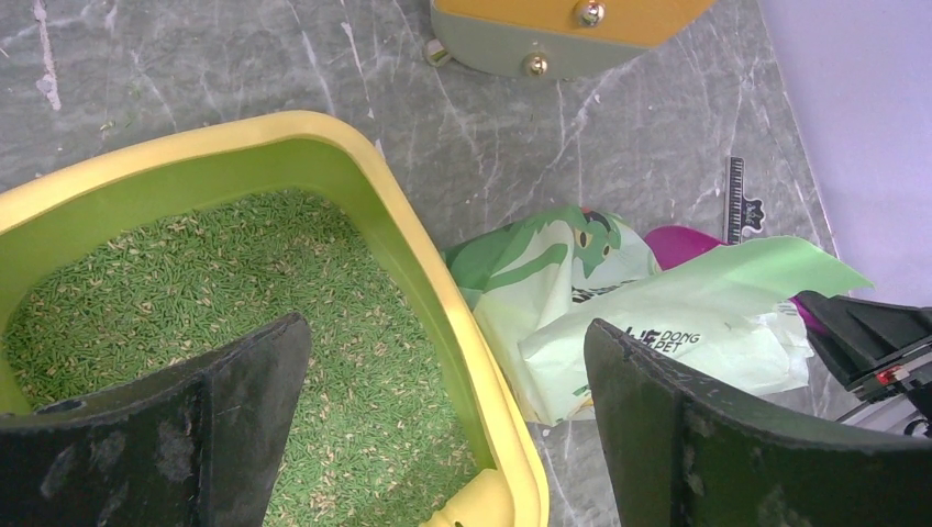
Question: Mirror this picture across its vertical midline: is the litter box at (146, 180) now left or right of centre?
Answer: Right

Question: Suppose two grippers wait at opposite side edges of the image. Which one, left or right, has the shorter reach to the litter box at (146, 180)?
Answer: Left

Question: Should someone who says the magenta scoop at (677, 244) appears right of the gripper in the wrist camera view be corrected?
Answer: No

